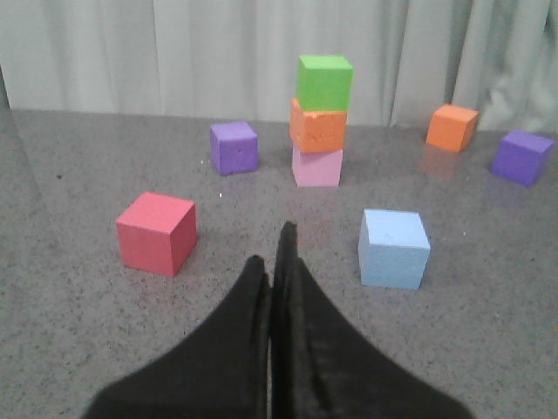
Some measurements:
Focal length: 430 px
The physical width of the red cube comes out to 0.090 m.
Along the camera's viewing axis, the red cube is 0.431 m out.
